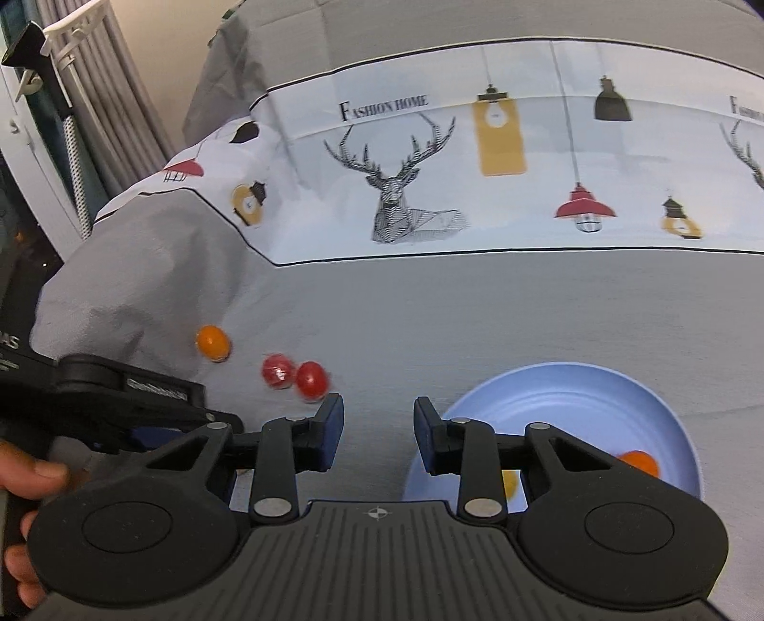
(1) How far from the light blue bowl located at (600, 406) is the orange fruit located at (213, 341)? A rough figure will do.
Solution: 0.37 meters.
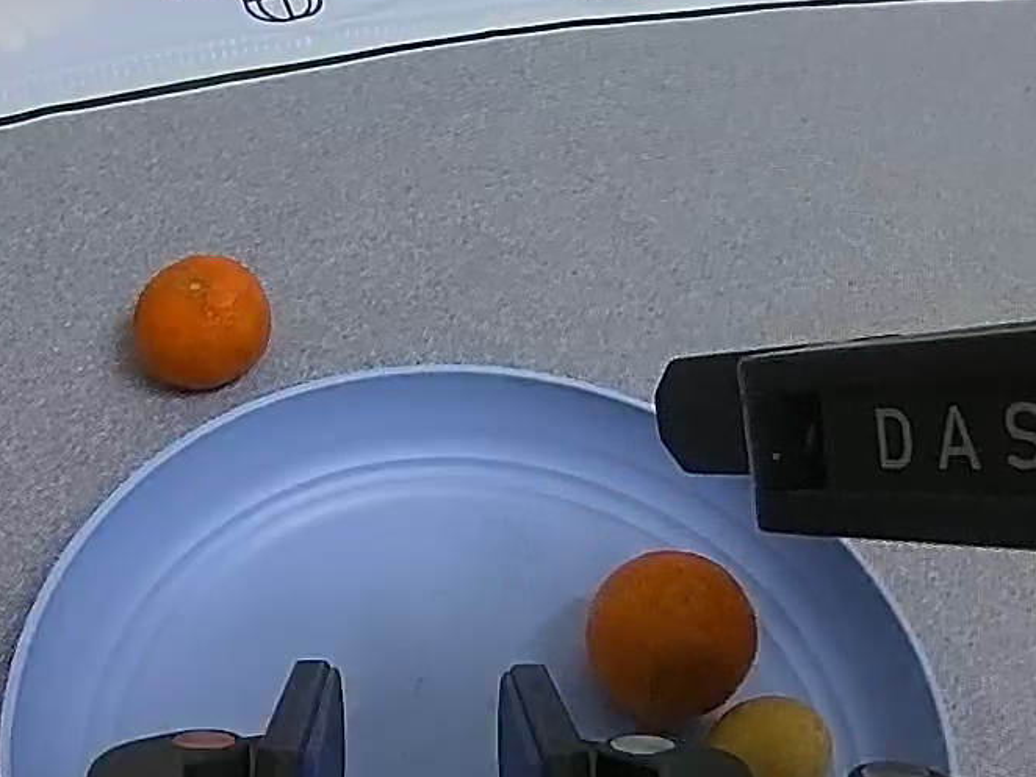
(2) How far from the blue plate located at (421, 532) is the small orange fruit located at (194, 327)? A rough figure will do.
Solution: 0.08 meters.
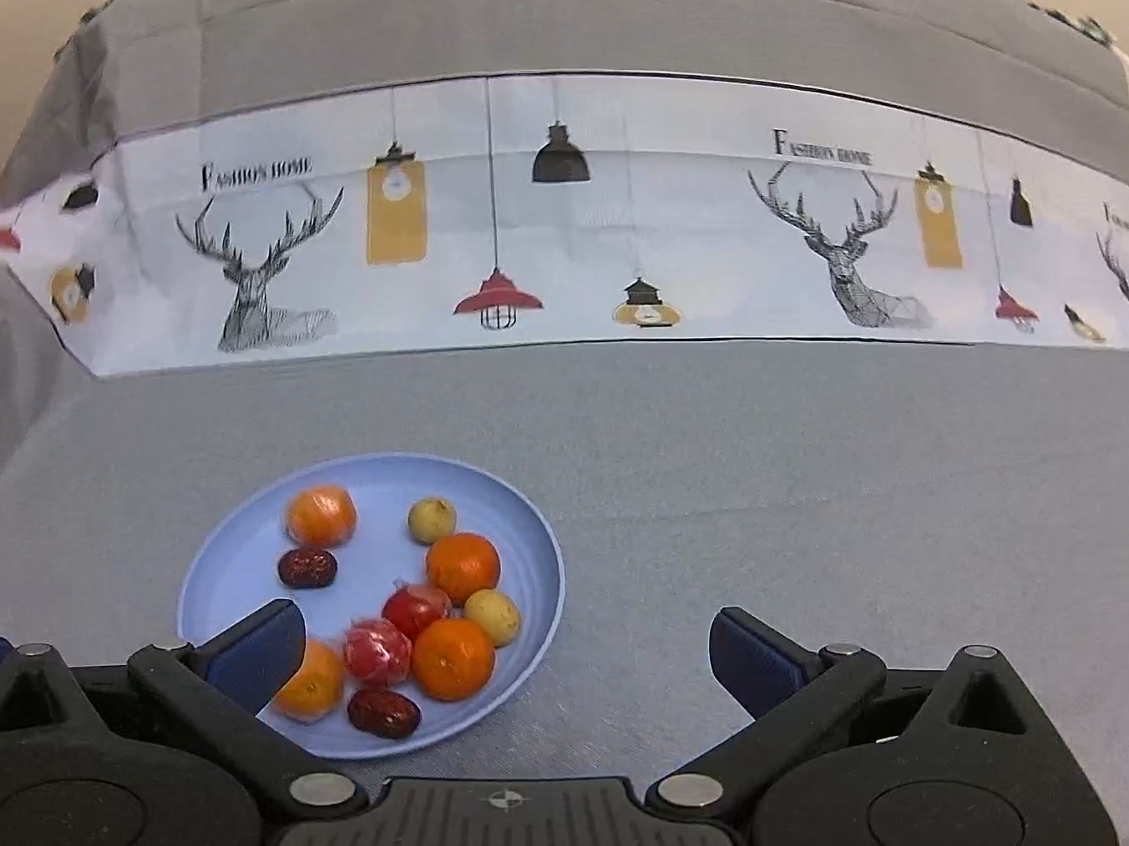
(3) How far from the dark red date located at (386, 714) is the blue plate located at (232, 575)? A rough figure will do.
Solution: 0.14 meters.
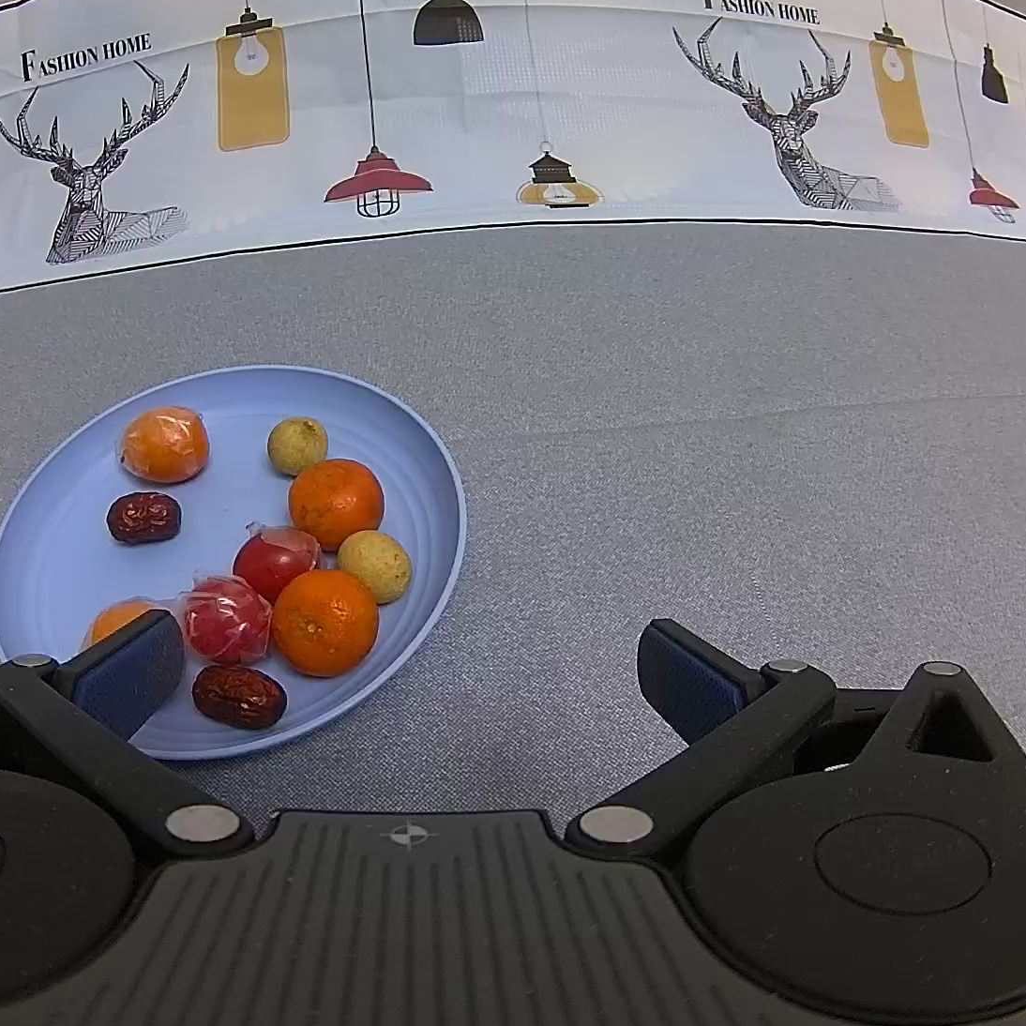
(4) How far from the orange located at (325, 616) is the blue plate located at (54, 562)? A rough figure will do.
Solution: 0.14 meters.
